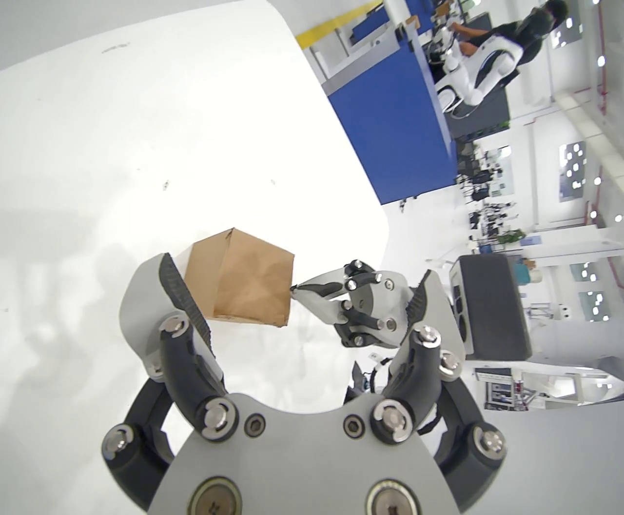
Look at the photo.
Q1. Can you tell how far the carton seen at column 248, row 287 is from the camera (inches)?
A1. about 9 in

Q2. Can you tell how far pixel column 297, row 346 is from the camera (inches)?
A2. about 14 in

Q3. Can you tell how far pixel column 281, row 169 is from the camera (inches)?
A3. about 15 in

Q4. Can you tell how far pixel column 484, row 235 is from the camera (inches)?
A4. about 217 in

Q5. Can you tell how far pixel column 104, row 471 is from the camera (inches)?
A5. about 7 in

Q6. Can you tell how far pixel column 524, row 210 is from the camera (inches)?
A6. about 199 in

